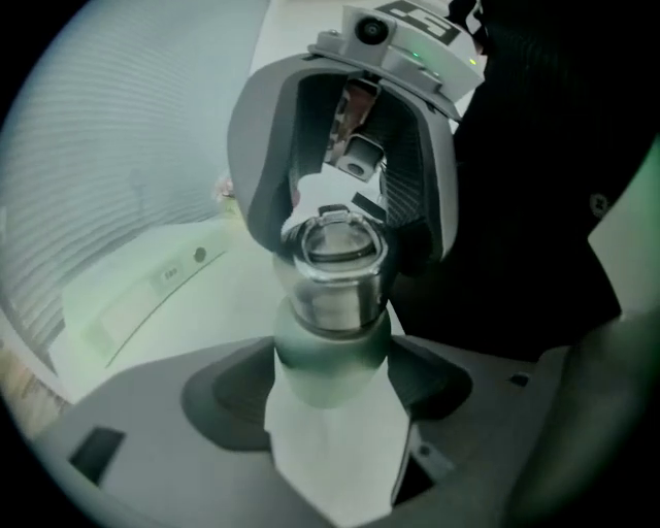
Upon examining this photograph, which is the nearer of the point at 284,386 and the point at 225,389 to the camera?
the point at 225,389

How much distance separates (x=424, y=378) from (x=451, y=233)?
65mm

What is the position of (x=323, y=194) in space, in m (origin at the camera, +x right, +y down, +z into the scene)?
(-0.042, -0.384, 0.828)

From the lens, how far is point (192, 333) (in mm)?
140

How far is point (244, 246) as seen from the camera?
340mm

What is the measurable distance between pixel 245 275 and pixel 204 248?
0.106 metres

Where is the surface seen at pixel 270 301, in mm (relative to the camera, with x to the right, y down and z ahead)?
(-83, 54, 204)

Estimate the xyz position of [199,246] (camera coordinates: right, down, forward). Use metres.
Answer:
(-0.239, -0.029, 0.234)

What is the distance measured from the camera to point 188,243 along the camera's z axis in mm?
211

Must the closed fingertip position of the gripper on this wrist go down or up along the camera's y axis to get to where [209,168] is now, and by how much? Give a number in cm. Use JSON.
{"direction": "up", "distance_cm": 44.5}

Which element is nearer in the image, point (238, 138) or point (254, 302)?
point (238, 138)

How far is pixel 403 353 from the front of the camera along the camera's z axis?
55mm

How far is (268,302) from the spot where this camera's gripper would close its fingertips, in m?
0.132

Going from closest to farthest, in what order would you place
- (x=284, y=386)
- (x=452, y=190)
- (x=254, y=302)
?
(x=452, y=190) → (x=284, y=386) → (x=254, y=302)

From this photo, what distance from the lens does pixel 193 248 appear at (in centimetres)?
22.0

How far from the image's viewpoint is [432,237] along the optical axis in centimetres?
6.3

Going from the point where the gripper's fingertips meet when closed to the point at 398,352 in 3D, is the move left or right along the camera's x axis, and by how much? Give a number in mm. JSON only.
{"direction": "right", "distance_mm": 21}

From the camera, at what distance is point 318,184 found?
802 mm

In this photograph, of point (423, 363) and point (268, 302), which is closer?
point (423, 363)

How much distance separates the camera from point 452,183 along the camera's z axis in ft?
0.200

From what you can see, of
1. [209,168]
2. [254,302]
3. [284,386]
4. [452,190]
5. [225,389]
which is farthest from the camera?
[209,168]

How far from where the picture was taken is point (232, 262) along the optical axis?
27.6 cm

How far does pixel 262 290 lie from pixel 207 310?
8.3 centimetres

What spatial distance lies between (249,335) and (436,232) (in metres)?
0.194

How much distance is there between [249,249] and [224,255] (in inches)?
2.23

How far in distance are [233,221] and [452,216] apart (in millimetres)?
623

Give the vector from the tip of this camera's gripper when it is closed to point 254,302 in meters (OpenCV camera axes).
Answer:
(-0.114, 0.002, 0.089)
